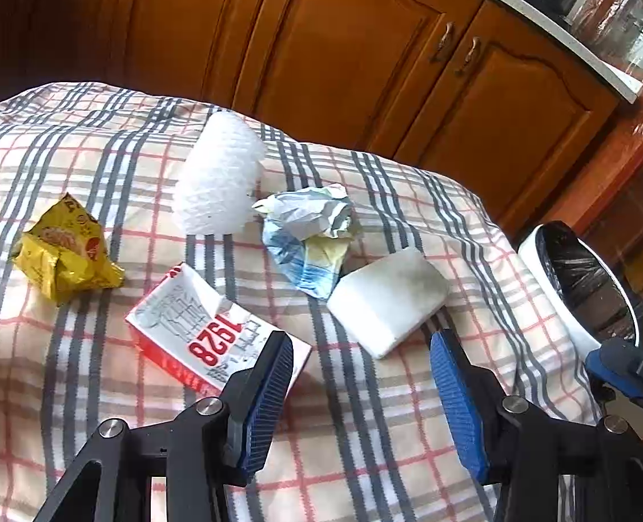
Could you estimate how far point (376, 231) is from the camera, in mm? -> 297 mm
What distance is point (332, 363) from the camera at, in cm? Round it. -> 21 cm
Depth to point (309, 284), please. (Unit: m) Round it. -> 0.24 m
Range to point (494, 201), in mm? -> 914 mm
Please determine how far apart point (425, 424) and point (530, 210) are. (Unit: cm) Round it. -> 91 cm
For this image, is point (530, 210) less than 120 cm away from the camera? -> yes
